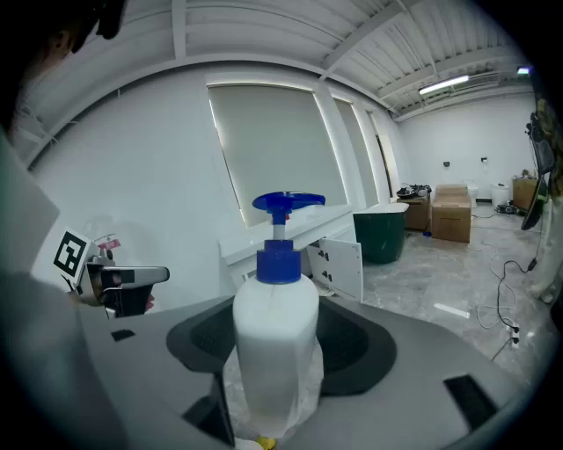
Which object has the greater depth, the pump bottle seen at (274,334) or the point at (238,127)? point at (238,127)
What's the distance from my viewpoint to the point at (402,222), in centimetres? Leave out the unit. 107.0
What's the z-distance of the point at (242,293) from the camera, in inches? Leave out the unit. 3.6
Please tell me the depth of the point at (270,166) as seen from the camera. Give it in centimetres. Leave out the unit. 135.9
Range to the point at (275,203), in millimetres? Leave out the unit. 96
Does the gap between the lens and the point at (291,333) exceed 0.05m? yes
